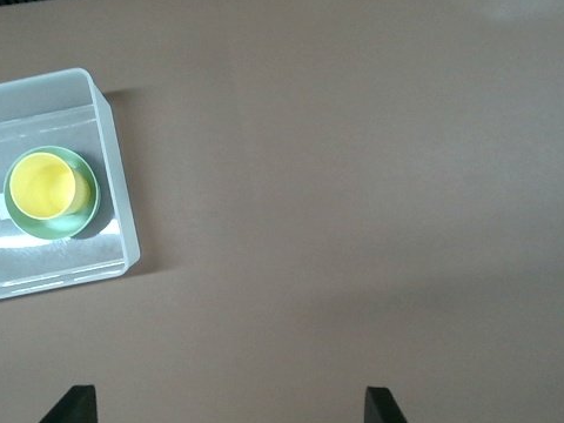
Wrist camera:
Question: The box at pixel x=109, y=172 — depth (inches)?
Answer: 20.4 in

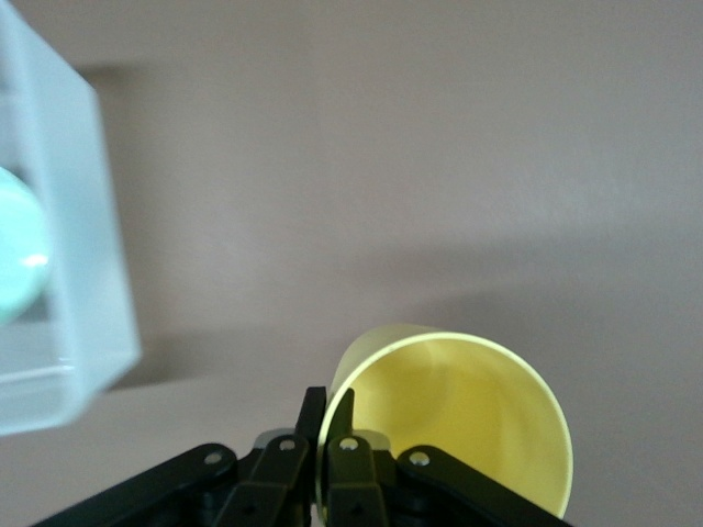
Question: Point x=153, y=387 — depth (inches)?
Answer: 13.0 in

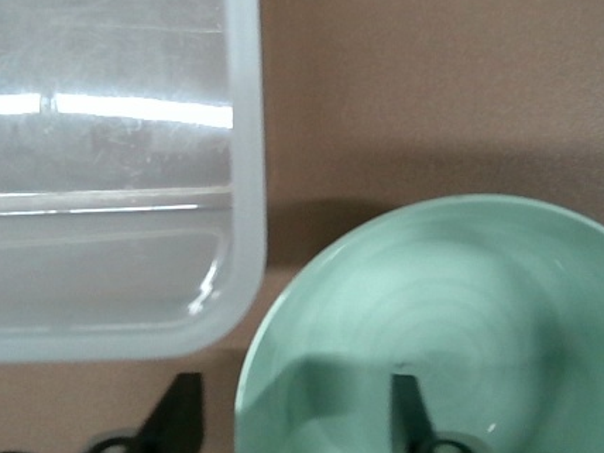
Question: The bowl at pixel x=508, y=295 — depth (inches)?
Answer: 6.7 in

